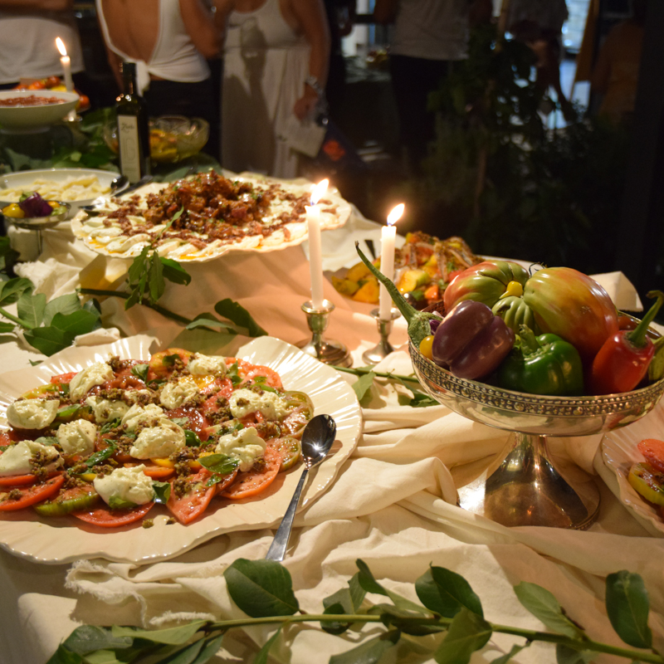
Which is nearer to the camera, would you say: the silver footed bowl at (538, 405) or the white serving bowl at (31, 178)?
silver footed bowl
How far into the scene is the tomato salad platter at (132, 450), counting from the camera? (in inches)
34.9
